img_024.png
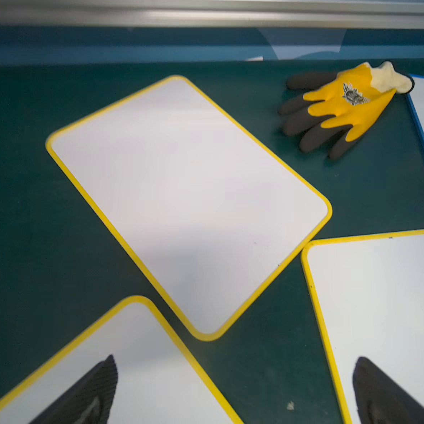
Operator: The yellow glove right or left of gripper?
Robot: Right.
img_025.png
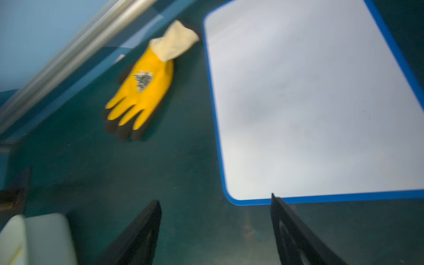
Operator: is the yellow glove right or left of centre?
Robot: Left.
